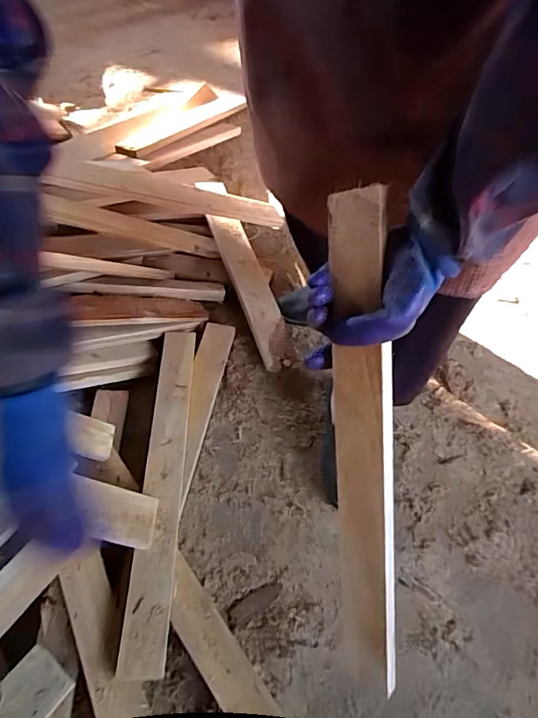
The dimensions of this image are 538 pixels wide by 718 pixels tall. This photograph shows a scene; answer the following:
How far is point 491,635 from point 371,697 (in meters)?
0.182

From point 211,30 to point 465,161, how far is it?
2043mm

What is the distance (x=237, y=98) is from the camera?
1.484m

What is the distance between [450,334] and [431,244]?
0.751 feet

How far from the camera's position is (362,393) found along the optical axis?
43.9cm

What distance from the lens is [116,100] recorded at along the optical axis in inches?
57.46

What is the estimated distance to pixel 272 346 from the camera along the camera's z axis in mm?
844

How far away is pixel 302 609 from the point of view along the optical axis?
2.066 feet

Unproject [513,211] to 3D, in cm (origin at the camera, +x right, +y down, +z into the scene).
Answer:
(18.4, -11.1, 35.0)

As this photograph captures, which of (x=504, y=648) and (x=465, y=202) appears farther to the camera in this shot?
(x=504, y=648)

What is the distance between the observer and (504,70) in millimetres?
307

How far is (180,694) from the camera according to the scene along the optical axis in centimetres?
58.1

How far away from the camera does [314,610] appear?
0.629 m

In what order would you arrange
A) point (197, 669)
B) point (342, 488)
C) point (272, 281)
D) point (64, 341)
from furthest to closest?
point (272, 281) > point (197, 669) > point (342, 488) > point (64, 341)

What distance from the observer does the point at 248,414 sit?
2.647ft

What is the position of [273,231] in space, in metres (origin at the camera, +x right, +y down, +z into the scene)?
(0.010, -0.303, 1.100)

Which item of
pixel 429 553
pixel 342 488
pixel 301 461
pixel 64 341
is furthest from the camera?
pixel 301 461

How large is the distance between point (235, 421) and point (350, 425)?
37.3 cm

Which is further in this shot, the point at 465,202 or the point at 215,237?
the point at 215,237

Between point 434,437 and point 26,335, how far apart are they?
0.655 m

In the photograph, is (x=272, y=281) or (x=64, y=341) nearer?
(x=64, y=341)

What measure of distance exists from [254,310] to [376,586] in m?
0.534

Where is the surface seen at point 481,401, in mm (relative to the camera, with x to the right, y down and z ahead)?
(373, 75, 815)
